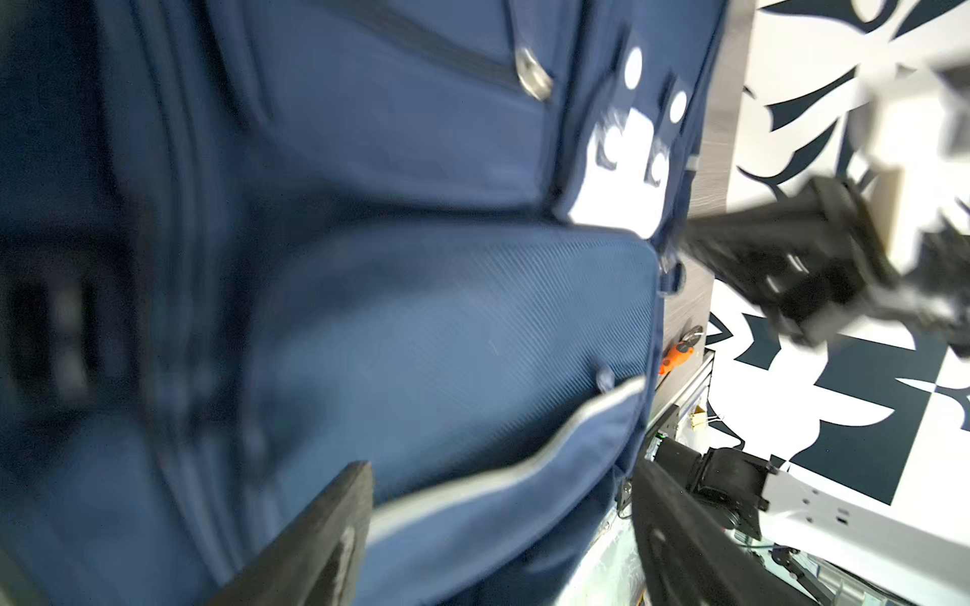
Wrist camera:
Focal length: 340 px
[request] For the fingertips to meet the navy-blue fabric backpack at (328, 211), what sideways, vertical and forward/back shift is required?
1: 0.043 m left, 0.065 m down, 0.029 m forward
2: 0.043 m left, 0.065 m up, 0.029 m forward
3: 0.043 m right, 0.065 m up, 0.029 m forward
4: 0.043 m right, 0.065 m down, 0.029 m forward
[reply] 2
